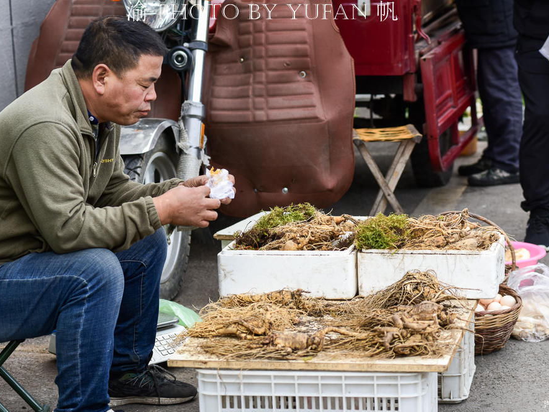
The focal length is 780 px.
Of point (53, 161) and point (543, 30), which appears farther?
point (543, 30)

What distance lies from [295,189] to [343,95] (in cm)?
60

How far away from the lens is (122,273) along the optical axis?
2524 millimetres

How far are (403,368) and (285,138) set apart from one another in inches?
88.3

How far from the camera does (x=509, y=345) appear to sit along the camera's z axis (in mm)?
3584

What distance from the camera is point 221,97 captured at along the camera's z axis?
4429mm

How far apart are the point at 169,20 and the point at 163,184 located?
151 cm

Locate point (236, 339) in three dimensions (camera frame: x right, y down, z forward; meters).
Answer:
(-0.12, 0.44, 2.54)

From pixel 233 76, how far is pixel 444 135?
2615mm

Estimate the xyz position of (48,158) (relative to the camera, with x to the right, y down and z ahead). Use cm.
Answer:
(-68, -14, 233)

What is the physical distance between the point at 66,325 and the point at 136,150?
1545mm

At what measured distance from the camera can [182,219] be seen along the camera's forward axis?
2.59 meters

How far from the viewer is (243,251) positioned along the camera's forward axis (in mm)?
2954

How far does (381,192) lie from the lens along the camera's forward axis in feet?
17.0

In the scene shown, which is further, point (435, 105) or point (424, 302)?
point (435, 105)

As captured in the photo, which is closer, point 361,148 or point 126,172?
point 126,172

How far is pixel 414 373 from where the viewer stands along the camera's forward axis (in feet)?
7.64

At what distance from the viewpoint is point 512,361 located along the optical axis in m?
3.40

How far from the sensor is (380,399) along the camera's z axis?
98.3 inches

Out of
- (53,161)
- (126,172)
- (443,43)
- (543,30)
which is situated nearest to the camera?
(53,161)

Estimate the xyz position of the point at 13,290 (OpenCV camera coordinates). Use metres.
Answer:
(-0.81, 0.26, 2.40)

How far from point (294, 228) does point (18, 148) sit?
1214 millimetres

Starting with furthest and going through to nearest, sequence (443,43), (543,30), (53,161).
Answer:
1. (443,43)
2. (543,30)
3. (53,161)
